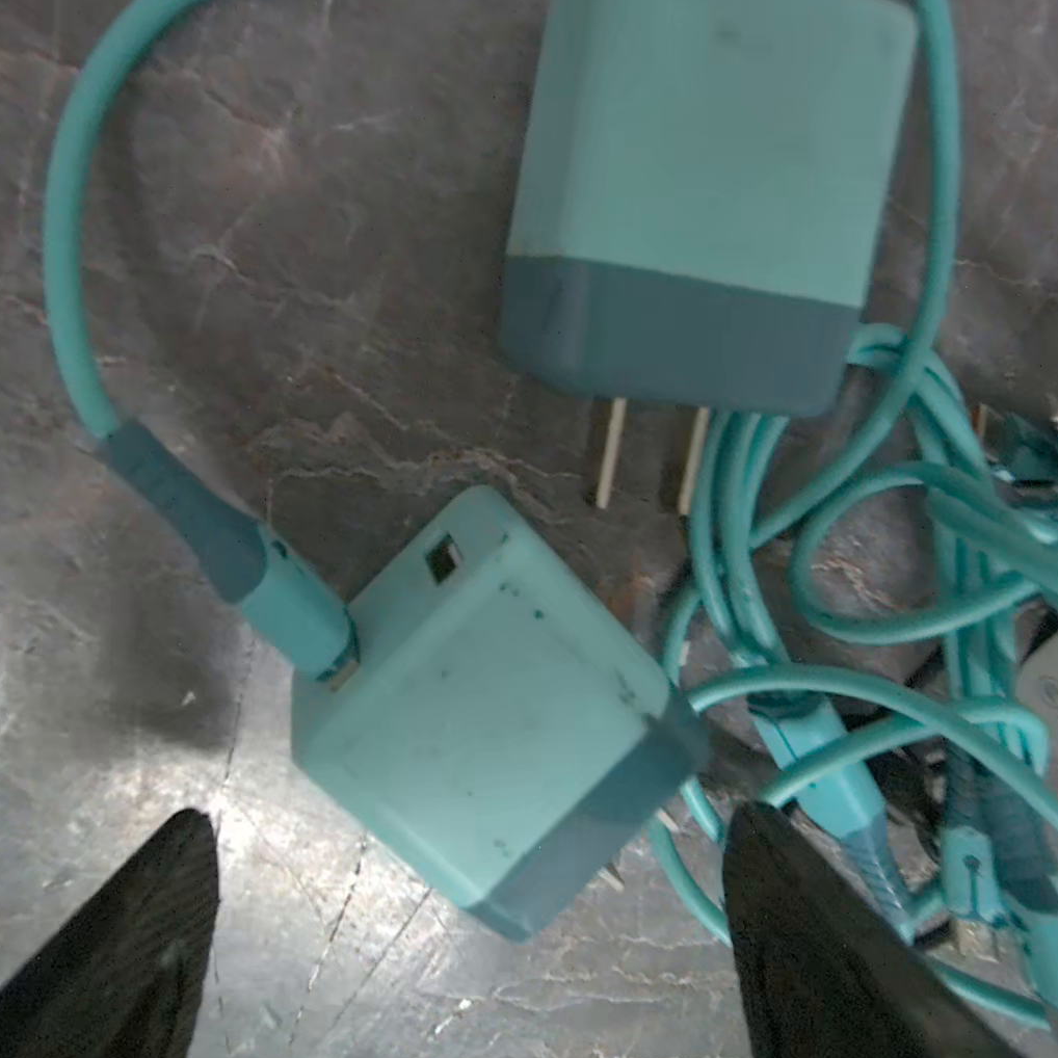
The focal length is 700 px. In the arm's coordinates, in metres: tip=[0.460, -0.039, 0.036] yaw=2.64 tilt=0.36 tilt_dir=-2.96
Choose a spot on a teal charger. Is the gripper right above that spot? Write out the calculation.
Teal charger: at (481, 718)
Spot straight below the gripper: (469, 858)
Gap right in the picture ≈ 0.001 m
Gap up in the picture ≈ 0.020 m
Picture right, in the arm's axes = (cos(yaw), sin(yaw)) = (cos(2.64), sin(2.64)) = (-0.877, 0.481)
Picture up, in the arm's axes = (-sin(yaw), cos(yaw)) = (-0.481, -0.877)
Move = gap right × picture right + gap up × picture up = 0.001 × (-0.877, 0.481) + 0.020 × (-0.481, -0.877) = (-0.010, -0.017) m
Target = tip + move = (0.460, -0.039) + (-0.010, -0.017) = (0.450, -0.056) m
Distance to move = √((-0.010)² + (-0.017)²) = 0.01972 m
Lined up (within 0.02 m)? 0.01972 < 0.02, so yes
